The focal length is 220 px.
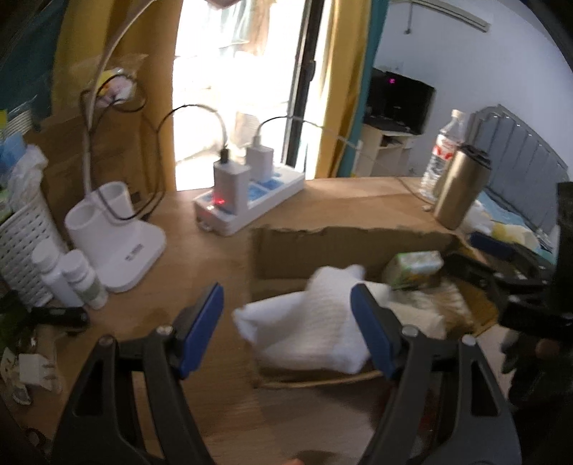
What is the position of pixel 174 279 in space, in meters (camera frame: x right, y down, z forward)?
(-0.117, 0.052, 0.209)

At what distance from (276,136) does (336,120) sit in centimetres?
54.7

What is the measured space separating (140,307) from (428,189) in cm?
56.8

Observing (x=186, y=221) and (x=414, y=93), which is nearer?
(x=186, y=221)

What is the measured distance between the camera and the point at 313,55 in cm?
84.5

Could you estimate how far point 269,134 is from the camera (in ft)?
4.371

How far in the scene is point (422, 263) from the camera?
0.199m

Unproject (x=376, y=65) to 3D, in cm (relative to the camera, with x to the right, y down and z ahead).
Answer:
(83.9, -150.5, 143.5)

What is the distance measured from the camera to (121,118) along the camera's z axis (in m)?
0.187

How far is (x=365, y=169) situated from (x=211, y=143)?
1308 mm

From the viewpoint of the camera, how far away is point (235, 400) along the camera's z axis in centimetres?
13.1

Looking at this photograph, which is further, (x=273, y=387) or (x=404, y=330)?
(x=273, y=387)

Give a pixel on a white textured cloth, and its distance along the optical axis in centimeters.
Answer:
(308, 322), 13.2 centimeters

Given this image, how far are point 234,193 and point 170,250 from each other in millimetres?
104

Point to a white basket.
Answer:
(22,247)

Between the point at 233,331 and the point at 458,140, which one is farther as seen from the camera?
the point at 458,140

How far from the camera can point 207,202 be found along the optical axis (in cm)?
27.6

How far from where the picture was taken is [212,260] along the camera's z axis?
23.9cm

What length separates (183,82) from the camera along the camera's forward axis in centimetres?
125.7
